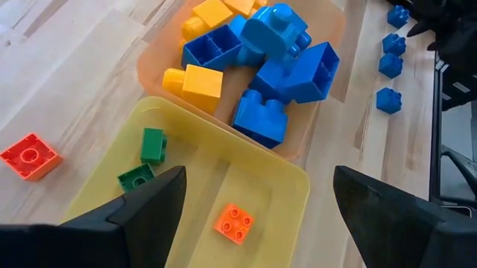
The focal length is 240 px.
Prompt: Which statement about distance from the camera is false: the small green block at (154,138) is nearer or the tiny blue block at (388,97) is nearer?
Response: The tiny blue block is nearer

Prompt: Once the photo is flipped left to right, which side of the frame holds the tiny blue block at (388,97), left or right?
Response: Left

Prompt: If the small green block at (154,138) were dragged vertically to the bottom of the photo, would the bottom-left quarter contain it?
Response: Yes

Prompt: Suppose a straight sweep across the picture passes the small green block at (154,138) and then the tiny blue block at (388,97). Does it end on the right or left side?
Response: Right

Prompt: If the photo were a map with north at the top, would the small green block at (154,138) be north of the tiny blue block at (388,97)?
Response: No

